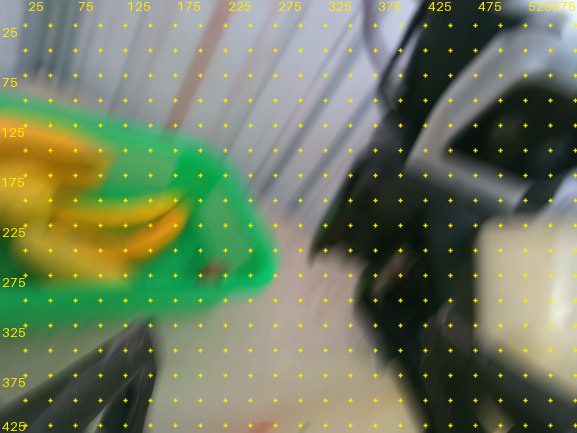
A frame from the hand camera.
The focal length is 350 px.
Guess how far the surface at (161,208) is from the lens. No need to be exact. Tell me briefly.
Estimated at 477 millimeters.
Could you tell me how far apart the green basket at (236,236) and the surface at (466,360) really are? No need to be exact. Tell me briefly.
Approximately 407 millimeters.
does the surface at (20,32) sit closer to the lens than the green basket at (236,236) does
No.
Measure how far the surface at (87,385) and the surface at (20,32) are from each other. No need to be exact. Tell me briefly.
Close to 745 millimeters.
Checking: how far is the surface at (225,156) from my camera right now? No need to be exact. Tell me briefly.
That's 723 millimeters.
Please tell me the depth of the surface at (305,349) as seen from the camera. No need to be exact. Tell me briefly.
477 millimeters, roughly.
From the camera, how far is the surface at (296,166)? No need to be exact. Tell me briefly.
The depth is 721 millimeters.
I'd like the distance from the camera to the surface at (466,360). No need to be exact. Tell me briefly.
Looks like 72 millimeters.
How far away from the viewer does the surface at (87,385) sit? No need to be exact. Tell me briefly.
Depth: 62 millimeters.
